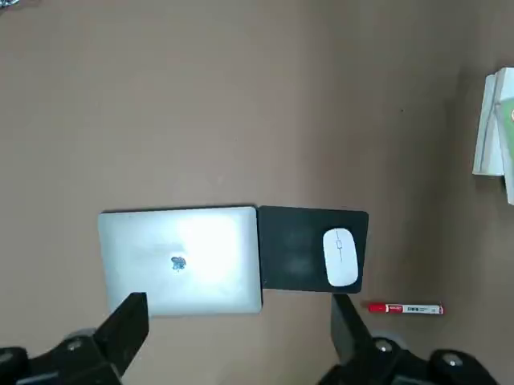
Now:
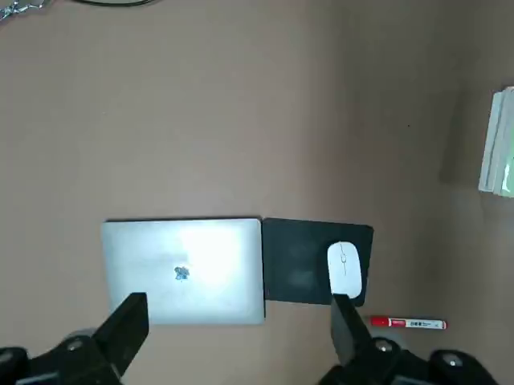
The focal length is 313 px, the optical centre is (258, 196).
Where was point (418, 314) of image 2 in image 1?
[415, 298]
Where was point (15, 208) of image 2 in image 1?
[11, 201]
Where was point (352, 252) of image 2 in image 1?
[347, 238]
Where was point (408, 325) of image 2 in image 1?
[405, 310]
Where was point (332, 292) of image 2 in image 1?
[329, 279]
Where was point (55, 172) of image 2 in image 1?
[50, 165]
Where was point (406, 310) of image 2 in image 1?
[403, 294]
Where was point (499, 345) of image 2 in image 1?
[496, 328]
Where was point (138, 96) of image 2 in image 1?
[132, 87]
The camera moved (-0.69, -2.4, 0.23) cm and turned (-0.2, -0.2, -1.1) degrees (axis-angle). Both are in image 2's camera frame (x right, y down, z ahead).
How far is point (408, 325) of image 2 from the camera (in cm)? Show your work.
In image 1: (405, 310)
Lens distortion: small
Corrected for the turn = (405, 310) rotated by (0.2, 0.2, 1.1) degrees = (404, 312)
Disparity in y = 312 - 325 = -13 px
Pixels from centre = 312 - 196 = 116 px
Depth = (focal length · move down - pixels from centre · move ahead) / disparity = (313 · (-2.4) - 116 · 0.23) / (-13) = (-751.2 - 26.68) / (-13) = -777.88 / (-13) = 59.8 cm
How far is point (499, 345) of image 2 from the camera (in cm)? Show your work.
In image 1: (496, 328)
Lens distortion: small
Corrected for the turn = (496, 328) rotated by (0.2, 0.2, 1.1) degrees = (495, 332)
Disparity in y = 332 - 345 = -13 px
Pixels from centre = 332 - 196 = 136 px
Depth = (focal length · move down - pixels from centre · move ahead) / disparity = (313 · (-2.4) - 136 · 0.23) / (-13) = (-751.2 - 31.28) / (-13) = -782.48 / (-13) = 60.2 cm
